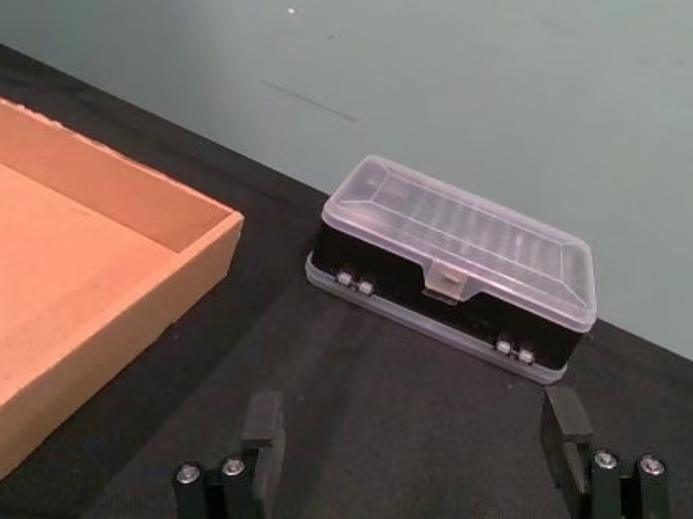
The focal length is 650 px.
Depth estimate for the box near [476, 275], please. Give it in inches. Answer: ~13.1 in
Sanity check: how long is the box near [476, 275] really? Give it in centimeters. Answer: ~15.0 cm
